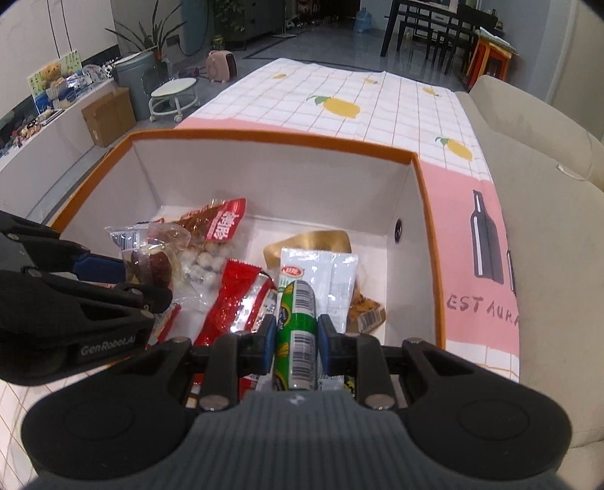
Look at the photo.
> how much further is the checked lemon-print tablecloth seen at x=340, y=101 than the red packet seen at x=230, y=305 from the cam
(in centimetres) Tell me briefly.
by 30.3 centimetres
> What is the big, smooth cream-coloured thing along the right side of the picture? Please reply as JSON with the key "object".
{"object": "sofa"}
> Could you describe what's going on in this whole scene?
A black robot gripper is reaching over a white box with an orange-brown rim that holds assorted wrapped packets. The box sits on a table with a patterned cloth, and another black arm pokes in from the left. Behind it is a room with a dark table and chairs, stools, potted plants and a cardboard box.
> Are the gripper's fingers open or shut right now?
The gripper is partly open, with its two fingers on either side of a slim packet.
